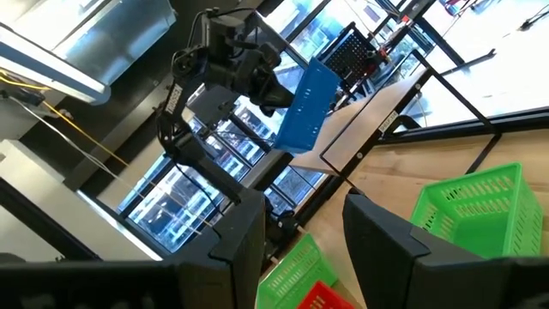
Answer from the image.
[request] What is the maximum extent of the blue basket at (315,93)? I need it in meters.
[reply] Around 0.158 metres long.
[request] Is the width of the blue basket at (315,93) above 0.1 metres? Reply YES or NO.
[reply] NO
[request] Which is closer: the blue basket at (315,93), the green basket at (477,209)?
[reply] Closer: the green basket
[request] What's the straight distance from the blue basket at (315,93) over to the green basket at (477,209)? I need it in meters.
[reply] roughly 0.284 metres
